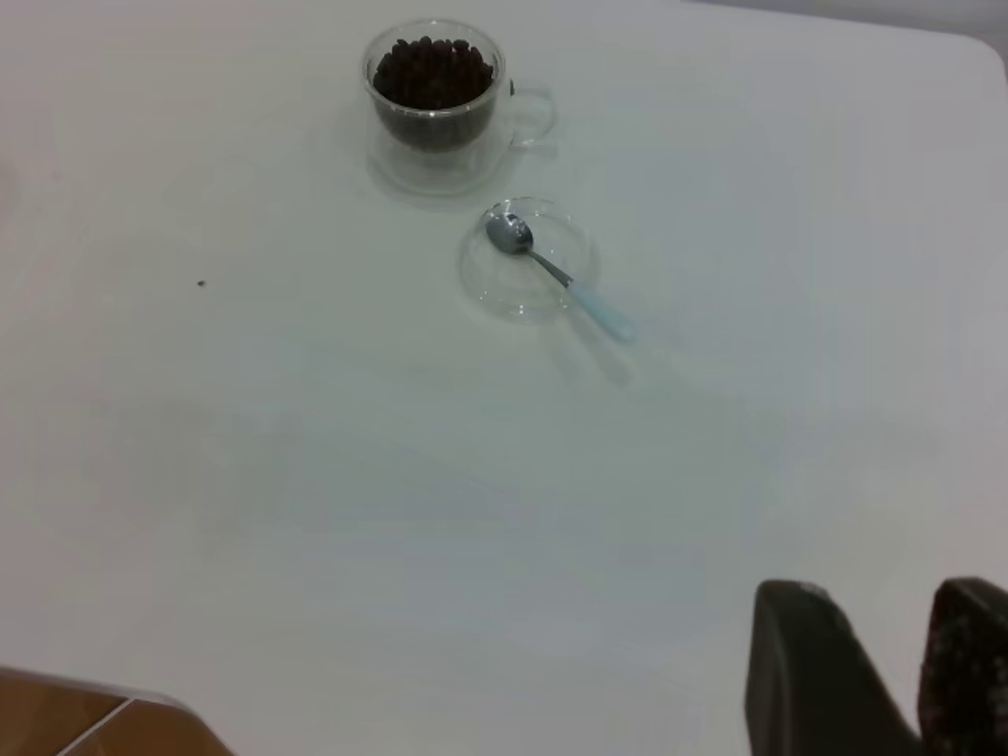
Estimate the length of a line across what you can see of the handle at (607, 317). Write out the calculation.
Physical size: about 5.2 cm
Opposite edges: (569, 286), (634, 339)
Size in pixels = sqrt((634 - 569)^2 + (339 - 286)^2) = 84 px
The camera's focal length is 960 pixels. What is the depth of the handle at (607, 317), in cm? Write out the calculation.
Distance = focal length * physical size / size in pixels = 960 * 5.2 / 84 = 59.4 cm
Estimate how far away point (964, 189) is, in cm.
62.8
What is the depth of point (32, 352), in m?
0.549
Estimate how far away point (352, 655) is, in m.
0.463
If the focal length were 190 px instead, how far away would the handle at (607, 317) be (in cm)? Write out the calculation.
Distance = focal length * physical size / size in pixels = 190 * 5.2 / 84 = 11.8 cm
